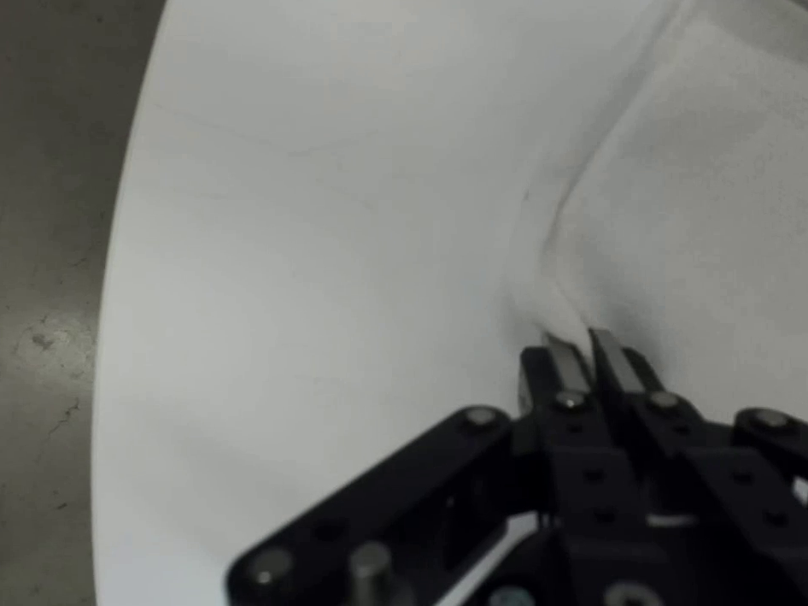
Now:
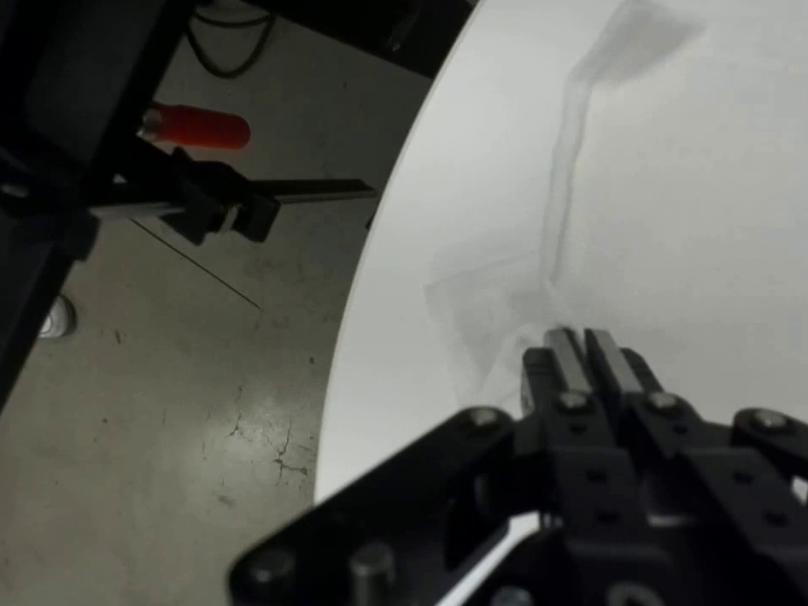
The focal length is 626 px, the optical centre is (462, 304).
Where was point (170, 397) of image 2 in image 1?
[22, 206]
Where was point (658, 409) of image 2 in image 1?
on the gripper
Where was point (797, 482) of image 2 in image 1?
on the gripper
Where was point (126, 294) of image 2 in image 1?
[10, 71]
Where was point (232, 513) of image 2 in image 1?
[52, 362]
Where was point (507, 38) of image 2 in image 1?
out of view
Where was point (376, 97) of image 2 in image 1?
out of view
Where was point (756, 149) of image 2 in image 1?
out of view
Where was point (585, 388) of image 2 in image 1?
on the gripper
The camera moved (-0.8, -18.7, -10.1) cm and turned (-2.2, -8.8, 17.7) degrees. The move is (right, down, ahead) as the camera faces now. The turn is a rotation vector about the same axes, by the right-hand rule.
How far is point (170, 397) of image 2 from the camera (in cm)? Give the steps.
Match in image 1: (22, 206)
Lens distortion: small
With the camera's turn undone = (22, 206) rotated by (2.2, 8.8, -17.7) degrees = (139, 304)
Parallax in y = 304 - 397 = -93 px
Pixels from centre = 304 - 304 = 0 px
Depth = (focal length · move down - pixels from centre · move ahead) / parallax = (626 · (-18.7) - 0 · (-10.1)) / (-93) = (-11706.2 - 0) / (-93) = -11706.2 / (-93) = 125.9 cm
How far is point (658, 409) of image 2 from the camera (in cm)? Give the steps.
Match in image 1: it moves with the camera, so can't triangulate
Depth by eye ≈ 12.8 cm
